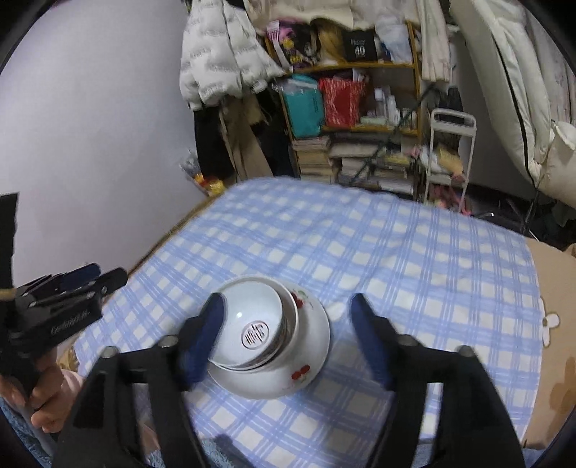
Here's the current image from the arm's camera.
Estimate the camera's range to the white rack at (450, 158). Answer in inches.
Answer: 26.2 in
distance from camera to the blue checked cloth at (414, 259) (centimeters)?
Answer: 33.7 cm
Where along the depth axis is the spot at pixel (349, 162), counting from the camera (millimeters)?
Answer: 1070 mm
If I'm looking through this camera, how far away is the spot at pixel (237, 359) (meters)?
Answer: 0.235 m
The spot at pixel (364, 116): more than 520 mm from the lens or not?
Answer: yes
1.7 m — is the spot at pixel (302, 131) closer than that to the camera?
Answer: yes
